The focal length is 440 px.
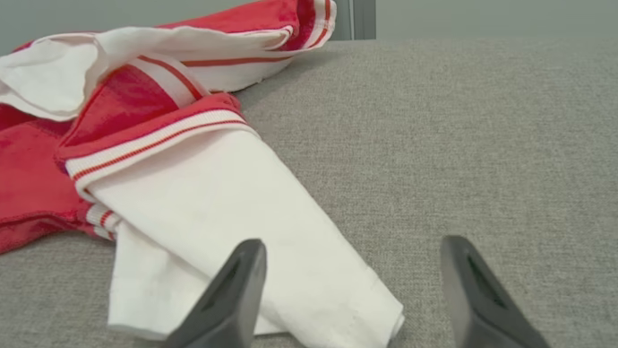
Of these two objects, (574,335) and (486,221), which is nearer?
(574,335)

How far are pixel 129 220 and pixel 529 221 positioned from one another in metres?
0.157

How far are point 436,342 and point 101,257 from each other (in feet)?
0.446

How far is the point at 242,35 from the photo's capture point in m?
0.258

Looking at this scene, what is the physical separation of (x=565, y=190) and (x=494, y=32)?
0.507m

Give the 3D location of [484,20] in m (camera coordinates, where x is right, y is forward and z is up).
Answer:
(0.245, 0.623, 0.214)

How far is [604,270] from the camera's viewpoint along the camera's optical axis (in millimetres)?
155

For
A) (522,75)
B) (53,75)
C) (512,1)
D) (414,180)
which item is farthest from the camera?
(512,1)

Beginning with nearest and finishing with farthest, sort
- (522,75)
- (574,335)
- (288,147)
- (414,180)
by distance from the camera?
(574,335), (414,180), (288,147), (522,75)

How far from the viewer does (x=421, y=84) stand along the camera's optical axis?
10.88 inches

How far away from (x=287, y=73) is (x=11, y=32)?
646 millimetres

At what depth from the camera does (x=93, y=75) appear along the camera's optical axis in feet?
0.665

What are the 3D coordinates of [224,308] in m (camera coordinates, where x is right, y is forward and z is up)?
(-0.016, 0.083, -0.026)

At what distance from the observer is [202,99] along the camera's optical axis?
0.210m

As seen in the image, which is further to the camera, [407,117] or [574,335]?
[407,117]

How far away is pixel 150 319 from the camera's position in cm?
14.1

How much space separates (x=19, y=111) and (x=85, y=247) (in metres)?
0.103

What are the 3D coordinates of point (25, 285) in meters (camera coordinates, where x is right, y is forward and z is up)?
(-0.112, 0.177, -0.044)

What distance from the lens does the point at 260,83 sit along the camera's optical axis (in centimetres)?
29.7

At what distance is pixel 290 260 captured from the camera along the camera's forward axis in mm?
150

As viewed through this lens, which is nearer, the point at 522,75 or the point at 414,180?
the point at 414,180

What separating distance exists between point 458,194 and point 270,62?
15.6 cm

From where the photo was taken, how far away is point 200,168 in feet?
0.582
